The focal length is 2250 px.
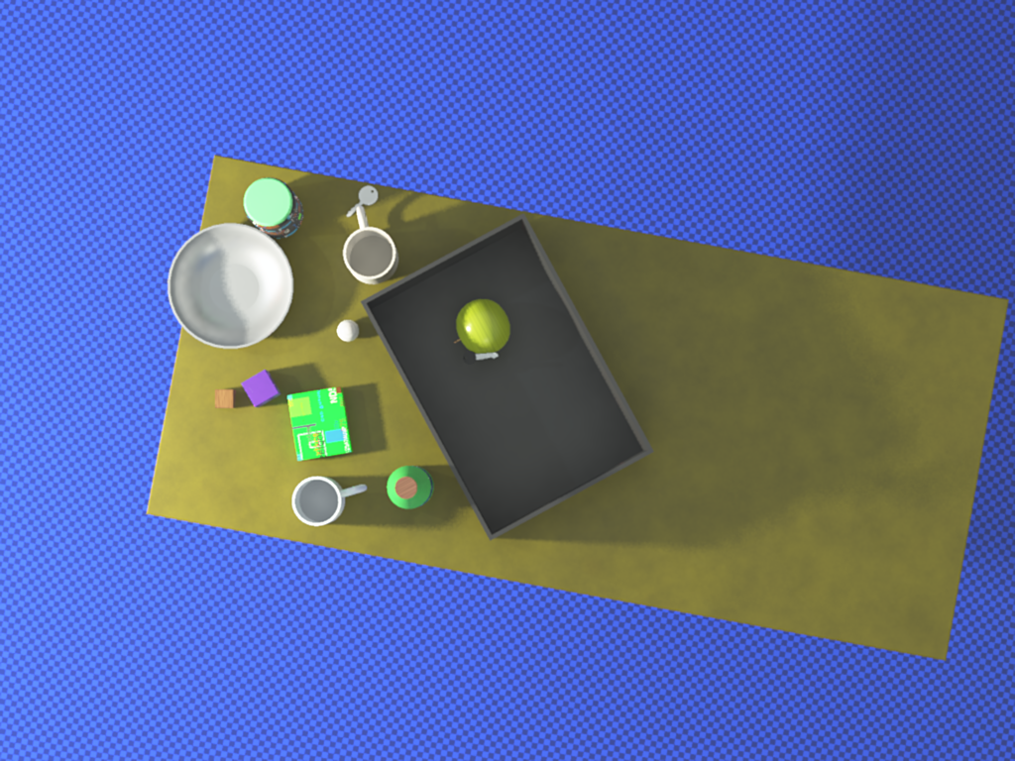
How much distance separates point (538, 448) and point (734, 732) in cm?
101.2

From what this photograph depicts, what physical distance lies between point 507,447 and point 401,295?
26.8cm

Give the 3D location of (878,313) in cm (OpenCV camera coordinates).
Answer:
(53.9, -9.7, 327.2)

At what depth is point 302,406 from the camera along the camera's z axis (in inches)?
127.57

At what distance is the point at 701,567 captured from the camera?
3.258 meters

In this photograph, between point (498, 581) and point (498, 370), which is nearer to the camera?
point (498, 370)

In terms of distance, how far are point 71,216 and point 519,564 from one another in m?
1.281

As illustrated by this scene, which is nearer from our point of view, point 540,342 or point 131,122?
point 540,342

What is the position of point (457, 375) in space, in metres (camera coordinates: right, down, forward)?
(-0.072, -0.008, 3.266)

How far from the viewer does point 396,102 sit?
13.409ft

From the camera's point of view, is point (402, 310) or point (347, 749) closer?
point (402, 310)

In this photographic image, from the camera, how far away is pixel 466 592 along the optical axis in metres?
4.052

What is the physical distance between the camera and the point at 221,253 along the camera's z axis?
326.8 centimetres

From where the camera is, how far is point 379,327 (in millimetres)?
3151

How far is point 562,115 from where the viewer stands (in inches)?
160.87

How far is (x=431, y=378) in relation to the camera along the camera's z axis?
3266 mm

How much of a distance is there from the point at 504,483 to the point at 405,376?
227mm
